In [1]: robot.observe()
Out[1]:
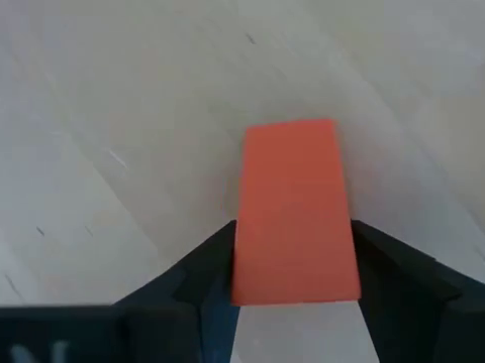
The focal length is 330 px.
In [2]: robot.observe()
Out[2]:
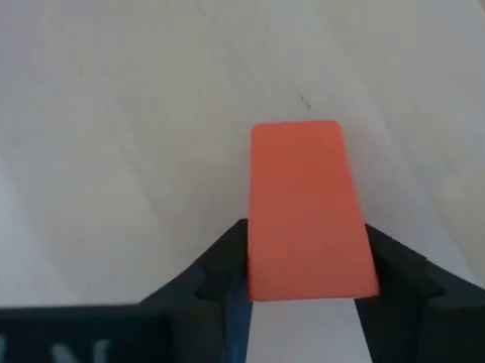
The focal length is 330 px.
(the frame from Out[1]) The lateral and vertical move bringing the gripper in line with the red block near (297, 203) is 0.3 cm to the left and 1.8 cm up.
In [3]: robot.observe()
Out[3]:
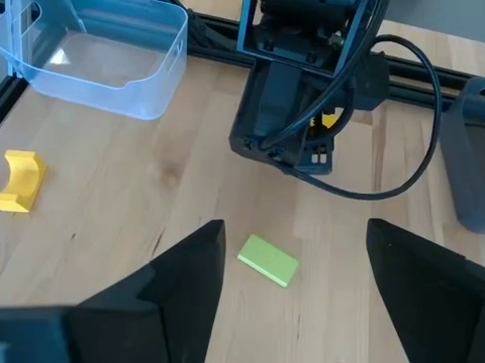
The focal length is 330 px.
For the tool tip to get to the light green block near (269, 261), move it 1.4 cm to the left, 14.9 cm down and 20.2 cm forward.
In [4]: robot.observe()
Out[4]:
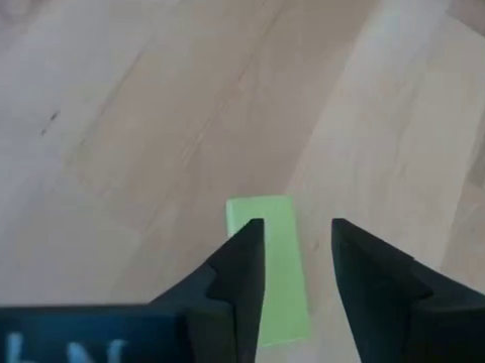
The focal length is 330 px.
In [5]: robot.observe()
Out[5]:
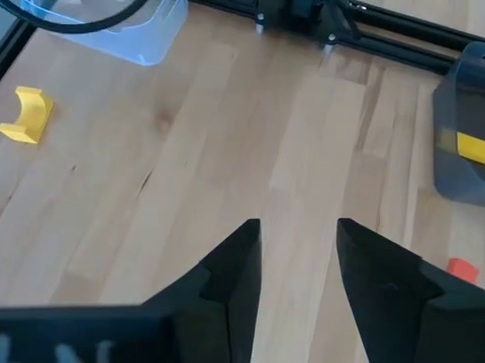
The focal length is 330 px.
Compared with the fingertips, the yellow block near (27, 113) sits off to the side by 31.3 cm to the left.
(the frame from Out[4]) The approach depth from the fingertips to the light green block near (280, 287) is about 2.6 cm.
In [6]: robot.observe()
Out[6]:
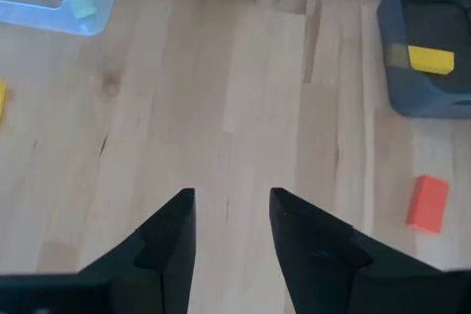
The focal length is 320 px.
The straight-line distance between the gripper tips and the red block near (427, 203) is 34.7 cm.
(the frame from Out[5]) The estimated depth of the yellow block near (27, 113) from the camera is 39.8 cm.
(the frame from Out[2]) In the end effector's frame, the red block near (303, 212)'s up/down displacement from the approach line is 1.9 cm up.
